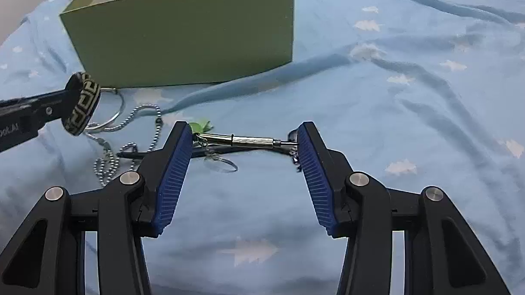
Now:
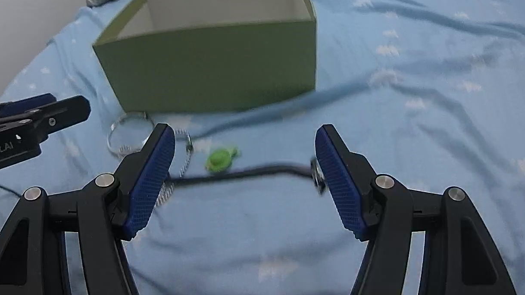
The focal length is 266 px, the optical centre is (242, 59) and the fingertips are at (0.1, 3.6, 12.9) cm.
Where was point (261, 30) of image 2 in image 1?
out of view
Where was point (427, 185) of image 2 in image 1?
[412, 164]
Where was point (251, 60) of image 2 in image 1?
[224, 28]
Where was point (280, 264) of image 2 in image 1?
[257, 247]
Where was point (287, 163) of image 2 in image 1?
[263, 140]
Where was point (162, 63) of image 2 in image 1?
[131, 32]
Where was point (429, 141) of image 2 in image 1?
[414, 118]
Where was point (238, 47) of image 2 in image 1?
[211, 13]
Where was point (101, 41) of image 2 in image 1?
[69, 10]
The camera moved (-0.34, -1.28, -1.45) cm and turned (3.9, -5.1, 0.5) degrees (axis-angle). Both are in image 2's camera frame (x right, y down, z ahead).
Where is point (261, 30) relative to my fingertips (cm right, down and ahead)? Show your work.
Same point in image 1: out of view, so can't triangulate
Depth: about 24.3 cm
Right of the camera = (x - centre x) * depth / focal length = (261 - 242) * 24.3 / 266 = 1.7 cm
Down from the camera = (y - centre y) * depth / focal length = (30 - 59) * 24.3 / 266 = -2.6 cm
Offset = (right, down, depth) - fingertips = (1.7, -2.6, 24.3) - (0.1, 3.6, 12.9) = (1.6, -6.2, 11.4) cm
Between the fingers? no
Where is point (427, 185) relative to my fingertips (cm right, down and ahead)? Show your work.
Same point in image 1: (412, 164)
Lens distortion: too large to triangulate
Depth: about 16.3 cm
Right of the camera: about 15.5 cm
Down from the camera: about 10.6 cm
Offset = (right, down, depth) - fingertips = (15.5, 10.6, 16.3) - (0.1, 3.6, 12.9) = (15.4, 7.0, 3.4) cm
Between the fingers? no
